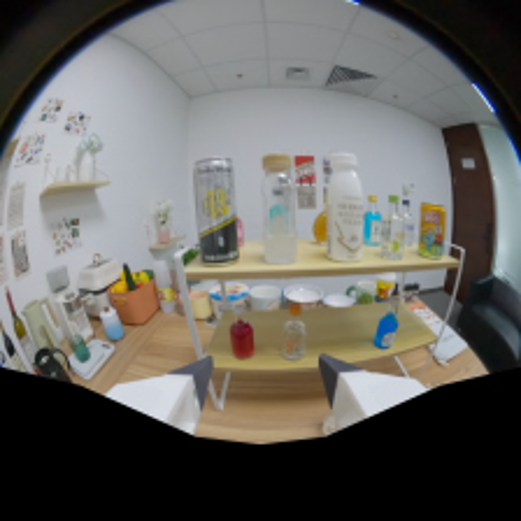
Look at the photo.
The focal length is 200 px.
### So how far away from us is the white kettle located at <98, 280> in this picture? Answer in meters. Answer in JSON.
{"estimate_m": 0.612}

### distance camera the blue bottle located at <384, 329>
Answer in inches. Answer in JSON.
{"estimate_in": 11.5}

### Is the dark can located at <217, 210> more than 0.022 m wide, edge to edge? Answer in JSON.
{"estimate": true}

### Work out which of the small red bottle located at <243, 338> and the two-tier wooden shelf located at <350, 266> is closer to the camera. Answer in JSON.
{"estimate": "two-tier wooden shelf"}

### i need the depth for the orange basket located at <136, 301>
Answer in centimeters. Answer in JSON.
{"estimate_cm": 63.4}

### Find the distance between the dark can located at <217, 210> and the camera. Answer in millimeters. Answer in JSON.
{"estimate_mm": 247}

